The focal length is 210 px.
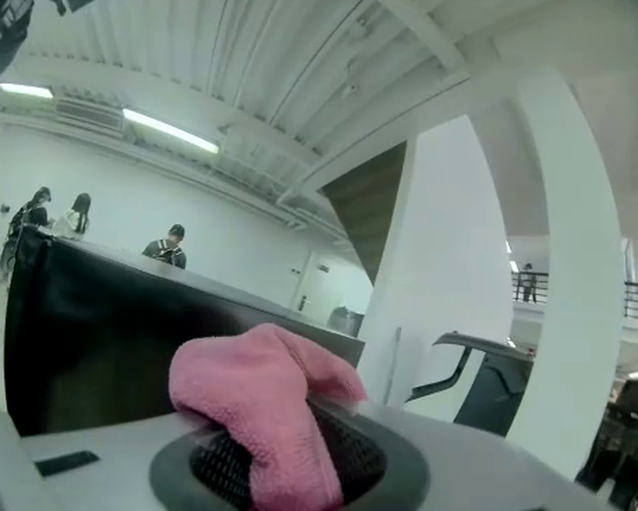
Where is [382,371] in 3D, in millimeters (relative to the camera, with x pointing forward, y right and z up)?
(1172, 412, -700)

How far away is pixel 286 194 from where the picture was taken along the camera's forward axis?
2.98m

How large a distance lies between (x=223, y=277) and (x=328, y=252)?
6.992 feet

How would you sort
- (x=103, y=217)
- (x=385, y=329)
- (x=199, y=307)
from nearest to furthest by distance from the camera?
(x=199, y=307) < (x=385, y=329) < (x=103, y=217)

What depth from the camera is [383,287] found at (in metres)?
1.21

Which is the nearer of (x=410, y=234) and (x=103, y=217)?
(x=410, y=234)

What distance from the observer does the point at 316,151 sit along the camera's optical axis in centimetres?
238.3

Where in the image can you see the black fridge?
(113, 341)

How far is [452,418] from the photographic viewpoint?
742 millimetres

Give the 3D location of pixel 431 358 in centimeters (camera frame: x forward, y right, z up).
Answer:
(102.6, 63.8, -54.5)

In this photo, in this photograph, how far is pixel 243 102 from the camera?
186.8 centimetres

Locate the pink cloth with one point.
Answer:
(265,412)

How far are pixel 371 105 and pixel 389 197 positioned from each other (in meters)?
0.99

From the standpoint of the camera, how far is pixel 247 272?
11.517 feet

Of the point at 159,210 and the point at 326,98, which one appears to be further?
the point at 159,210

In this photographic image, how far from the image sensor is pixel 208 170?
3.15 m

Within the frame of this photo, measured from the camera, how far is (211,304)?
0.541ft

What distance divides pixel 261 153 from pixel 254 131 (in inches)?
21.66

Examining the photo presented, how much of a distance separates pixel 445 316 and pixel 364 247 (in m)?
1.69
